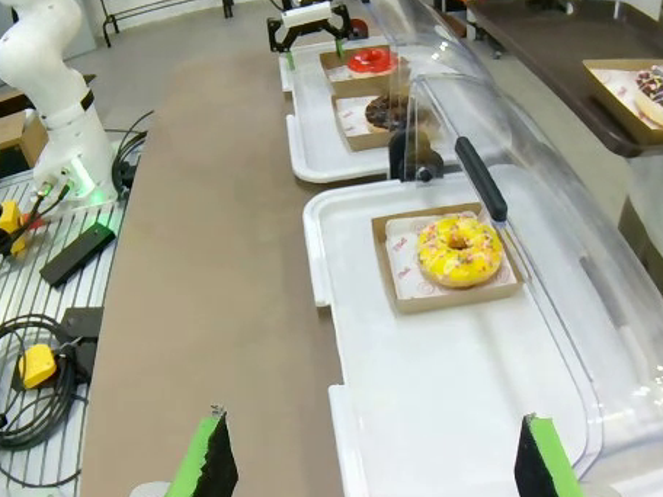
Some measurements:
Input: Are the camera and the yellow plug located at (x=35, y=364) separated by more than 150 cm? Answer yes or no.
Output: no
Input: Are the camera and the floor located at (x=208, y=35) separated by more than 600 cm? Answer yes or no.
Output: no
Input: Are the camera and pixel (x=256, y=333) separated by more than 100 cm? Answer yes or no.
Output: no
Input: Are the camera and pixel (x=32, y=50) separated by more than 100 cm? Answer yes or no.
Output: no
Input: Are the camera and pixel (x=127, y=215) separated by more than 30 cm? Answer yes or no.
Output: yes
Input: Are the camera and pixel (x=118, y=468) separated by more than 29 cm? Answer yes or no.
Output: yes
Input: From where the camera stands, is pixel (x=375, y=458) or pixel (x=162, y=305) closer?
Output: Should be pixel (x=375, y=458).
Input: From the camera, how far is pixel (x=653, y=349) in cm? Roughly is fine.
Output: Roughly 29 cm.
